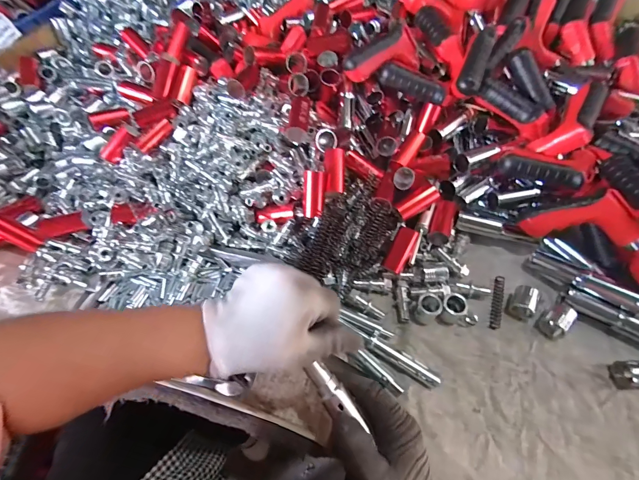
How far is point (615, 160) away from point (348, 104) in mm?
384

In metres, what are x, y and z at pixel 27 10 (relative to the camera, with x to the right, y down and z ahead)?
(-0.619, -0.486, 0.677)

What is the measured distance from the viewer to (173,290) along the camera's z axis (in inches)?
17.04

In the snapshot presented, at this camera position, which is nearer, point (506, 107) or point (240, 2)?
point (506, 107)

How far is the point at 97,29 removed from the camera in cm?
67.6

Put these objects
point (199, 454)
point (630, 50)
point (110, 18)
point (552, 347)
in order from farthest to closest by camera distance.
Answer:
1. point (110, 18)
2. point (630, 50)
3. point (199, 454)
4. point (552, 347)

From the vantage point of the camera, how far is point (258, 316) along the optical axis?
9.90 inches

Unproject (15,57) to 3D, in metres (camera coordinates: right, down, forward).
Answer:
(-0.588, -0.352, 0.619)

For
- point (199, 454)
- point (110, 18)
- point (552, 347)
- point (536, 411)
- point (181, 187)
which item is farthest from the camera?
point (110, 18)

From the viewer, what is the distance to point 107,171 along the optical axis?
0.533 metres

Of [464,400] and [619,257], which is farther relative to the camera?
[619,257]

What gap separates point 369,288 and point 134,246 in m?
0.321

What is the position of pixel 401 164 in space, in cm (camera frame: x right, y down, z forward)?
(11.7, -10.7, 45.6)

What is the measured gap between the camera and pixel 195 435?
556 millimetres

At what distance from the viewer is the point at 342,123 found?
0.500m

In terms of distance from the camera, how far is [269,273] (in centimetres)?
26.9

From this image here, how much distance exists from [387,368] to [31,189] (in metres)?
0.629

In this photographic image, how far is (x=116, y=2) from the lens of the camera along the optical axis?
65.1cm

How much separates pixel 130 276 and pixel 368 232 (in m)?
0.331

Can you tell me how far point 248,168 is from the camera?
0.457 m

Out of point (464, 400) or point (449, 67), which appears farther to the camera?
point (449, 67)

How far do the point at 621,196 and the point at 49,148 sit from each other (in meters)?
0.908

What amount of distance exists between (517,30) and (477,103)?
0.124 meters
